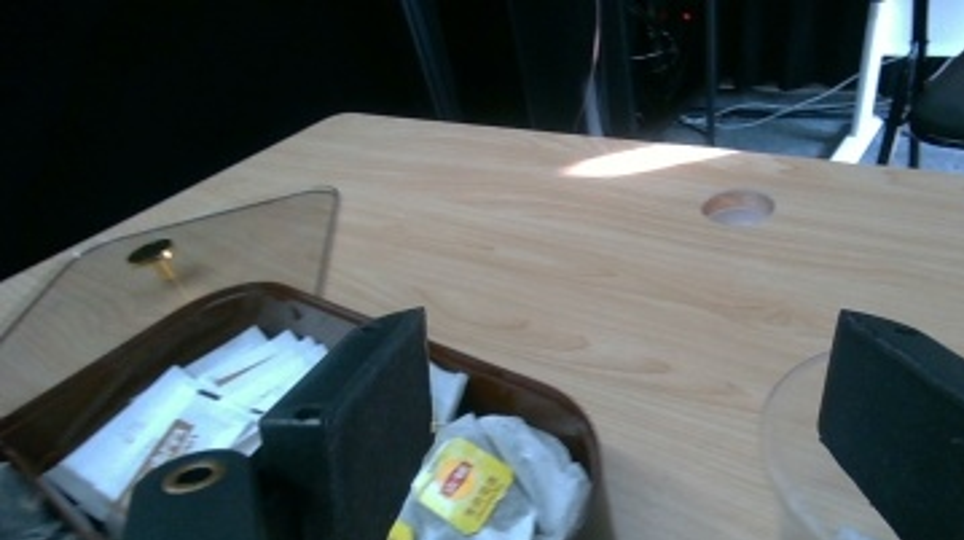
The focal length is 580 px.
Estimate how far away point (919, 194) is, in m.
0.380
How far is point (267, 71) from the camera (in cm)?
123.3
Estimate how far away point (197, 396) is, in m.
0.277
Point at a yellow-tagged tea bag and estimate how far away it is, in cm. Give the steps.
Position in the image: (463, 482)
Edge pixels: (441, 515), (483, 453)
Size in pixels = sqrt((483 - 441)^2 + (515 - 453)^2) = 75 px
True size ≈ 2.6 cm
Distance = focal length * true size / size in pixels = 580 * 2.6 / 75 = 20.1 cm
